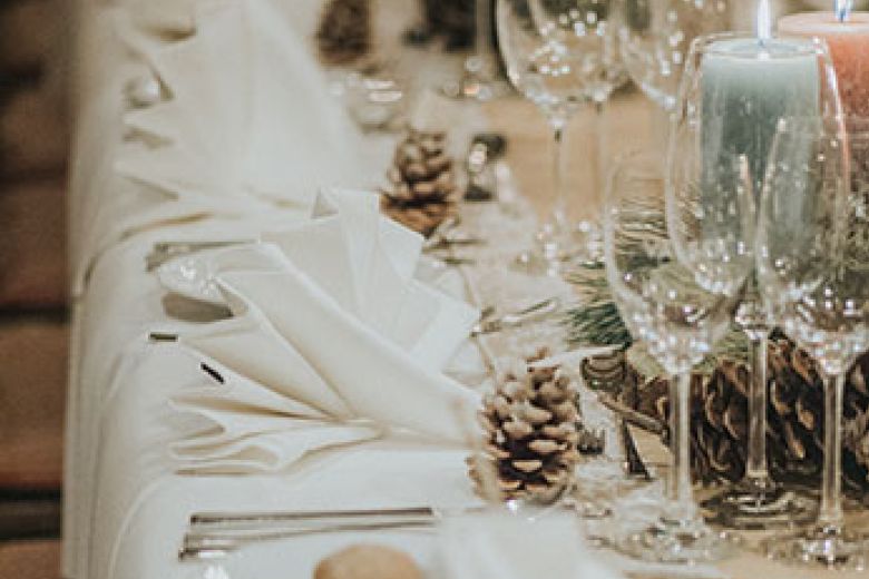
> Farther one, the folded white napkin at column 324, row 343 or the point at column 410, row 203?
The point at column 410, row 203
> The point at column 655, row 64 to the folded white napkin at column 324, row 343, how far, in meters?
0.40 m
> Please tell me the depth of the point at column 655, row 64 as seen from the camera. I need it in meters.
1.94 m
> Need depth of the point at column 860, row 449 from the camera. I need it in meters.
1.50 m
> does the point at column 625, row 270 exceed 1 m in distance from the camera
Return a boolean.
True
> From the point at column 625, row 270, how far is the point at column 410, row 203, in meters?
0.58 m
